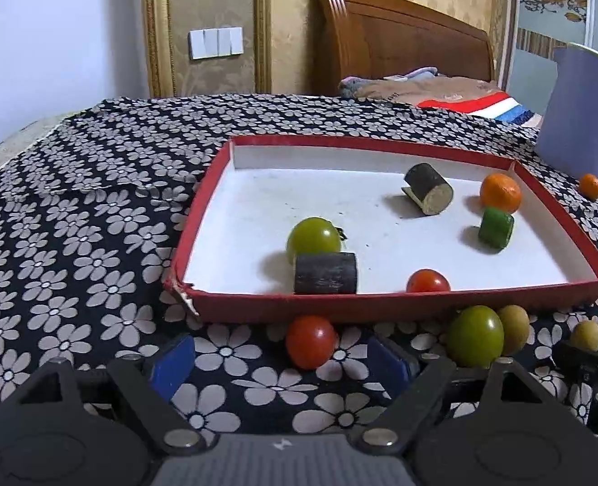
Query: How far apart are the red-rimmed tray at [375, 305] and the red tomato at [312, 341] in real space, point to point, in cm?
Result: Roughly 3.7 cm in a straight line.
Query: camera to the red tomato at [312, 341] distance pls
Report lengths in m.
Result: About 0.159 m.
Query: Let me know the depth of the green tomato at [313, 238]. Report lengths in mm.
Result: Roughly 200 mm from the viewpoint.
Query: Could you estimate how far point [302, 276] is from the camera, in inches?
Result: About 6.7 in from the camera.
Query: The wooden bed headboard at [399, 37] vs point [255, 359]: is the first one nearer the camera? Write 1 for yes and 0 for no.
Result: 0
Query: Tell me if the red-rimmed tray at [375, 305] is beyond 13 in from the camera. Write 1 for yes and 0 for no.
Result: 0
